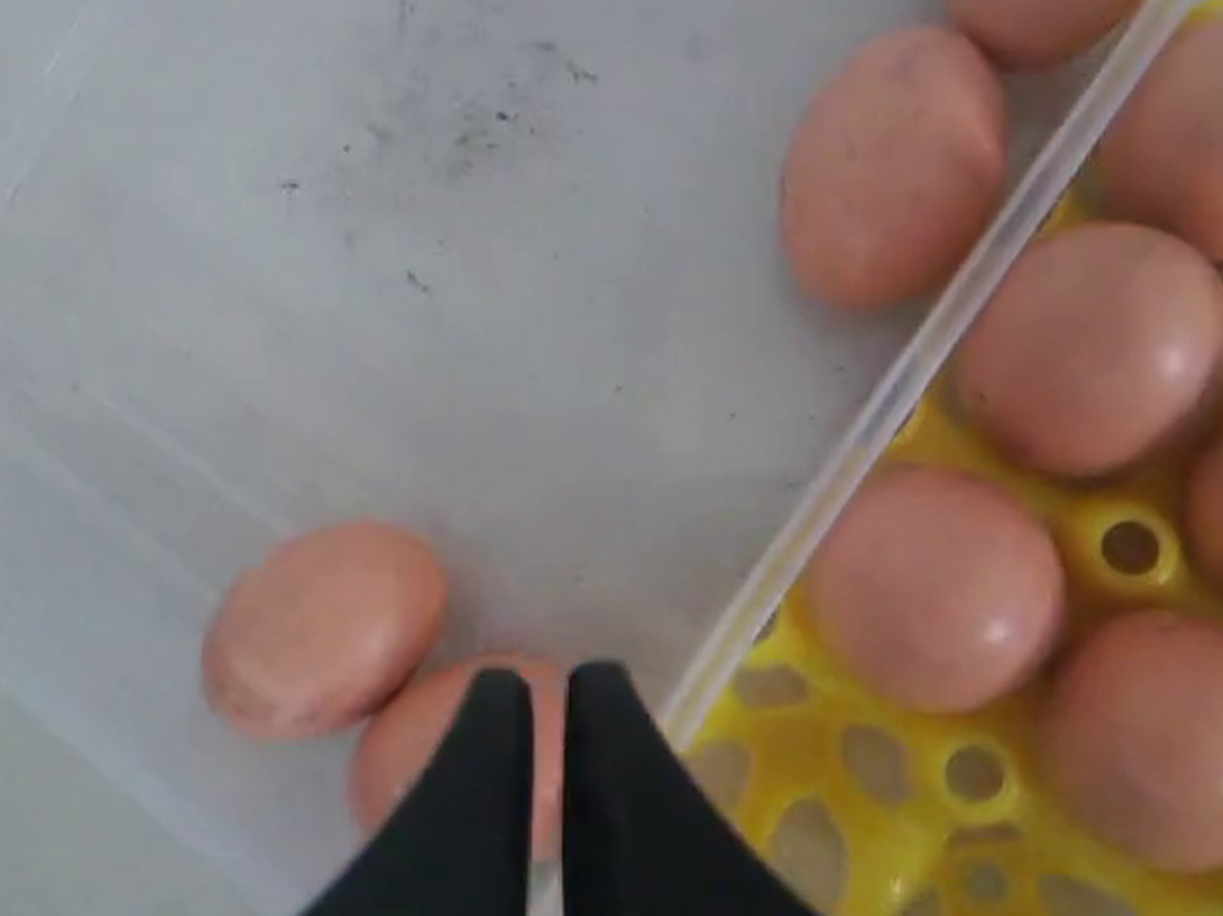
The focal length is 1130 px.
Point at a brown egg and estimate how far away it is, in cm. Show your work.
Position in the image: (896, 159)
Endpoints: (831, 298), (961, 38)
Size in the image = √((961 − 831)² + (298 − 38)²) = 291 px
Actual size ≈ 5.7 cm
Distance from the camera = focal length × actual size ÷ size in the image = 1130 × 5.7 ÷ 291 = 22.1 cm
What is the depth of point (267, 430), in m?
0.285
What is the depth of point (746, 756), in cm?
20.9
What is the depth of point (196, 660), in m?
0.283
